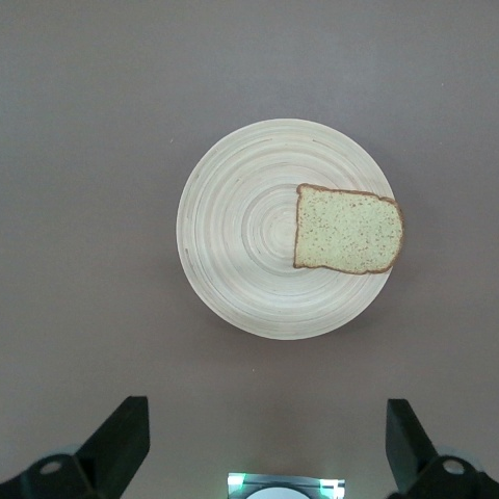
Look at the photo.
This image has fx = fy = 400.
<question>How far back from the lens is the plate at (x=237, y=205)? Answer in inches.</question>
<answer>22.1 inches.</answer>
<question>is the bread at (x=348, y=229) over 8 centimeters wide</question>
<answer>Yes.</answer>
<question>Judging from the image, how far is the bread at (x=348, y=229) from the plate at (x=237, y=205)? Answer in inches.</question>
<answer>6.2 inches.</answer>
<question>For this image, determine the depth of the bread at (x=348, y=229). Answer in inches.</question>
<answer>21.0 inches.</answer>
